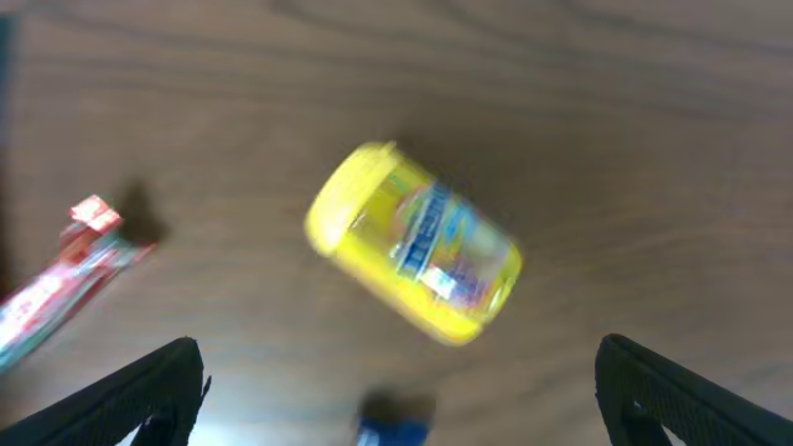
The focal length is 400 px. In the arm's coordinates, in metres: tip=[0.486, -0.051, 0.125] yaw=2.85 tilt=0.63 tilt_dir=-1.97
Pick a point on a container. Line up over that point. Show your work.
Container: pixel (403, 234)
Going straight down, the gripper lands at: (376, 332)
Error right in the picture ≈ 0.010 m
Error up in the picture ≈ 0.045 m
Picture right, in the arm's axes = (cos(yaw), sin(yaw)) = (cos(2.85), sin(2.85)) = (-0.958, 0.287)
Picture up, in the arm's axes = (-sin(yaw), cos(yaw)) = (-0.287, -0.958)
Move = error right × picture right + error up × picture up = 0.010 × (-0.958, 0.287) + 0.045 × (-0.287, -0.958) = (-0.022, -0.040) m
New position = tip + move = (0.486, -0.051) + (-0.022, -0.040) = (0.464, -0.091) m
Length of the move = √((-0.022)² + (-0.040)²) = 0.046 m
Already lined up (within 0.02 m)? 0.046 ≥ 0.02, so no
